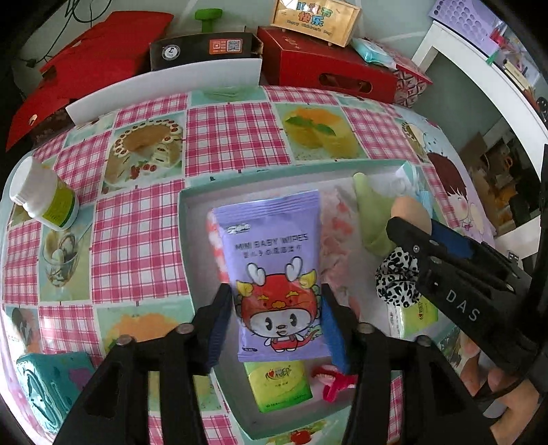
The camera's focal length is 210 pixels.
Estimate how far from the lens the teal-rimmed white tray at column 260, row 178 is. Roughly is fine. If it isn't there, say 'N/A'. 195 mm
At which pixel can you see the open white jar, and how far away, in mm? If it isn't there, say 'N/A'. N/A
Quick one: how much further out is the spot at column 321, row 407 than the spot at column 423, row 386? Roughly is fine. 105 mm
